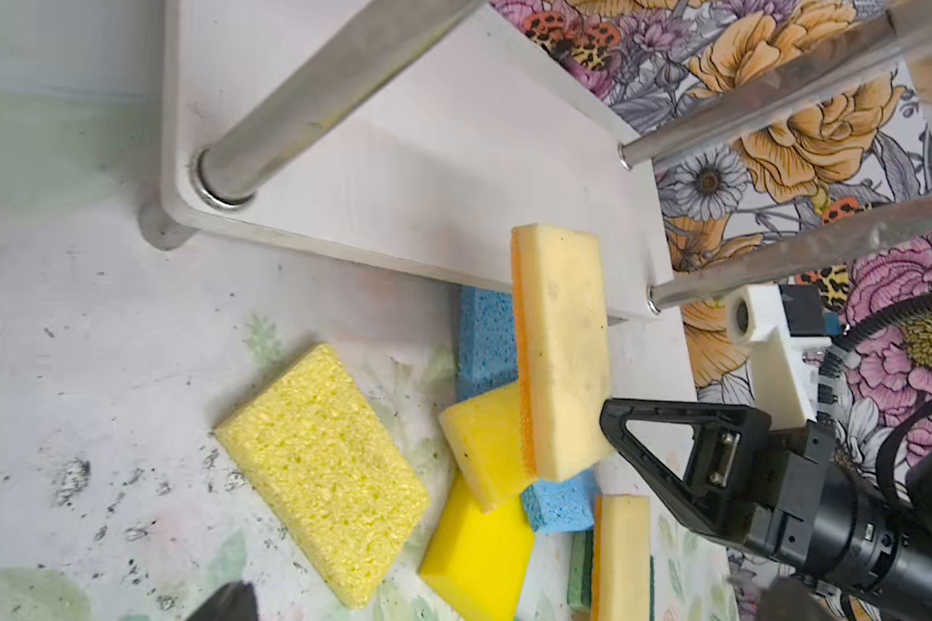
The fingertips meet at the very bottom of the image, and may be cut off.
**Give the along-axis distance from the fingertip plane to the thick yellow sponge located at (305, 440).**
about 0.185 m

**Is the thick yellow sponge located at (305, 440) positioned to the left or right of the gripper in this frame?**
left

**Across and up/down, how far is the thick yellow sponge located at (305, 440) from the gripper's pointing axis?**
left by 0.114 m / down by 0.124 m

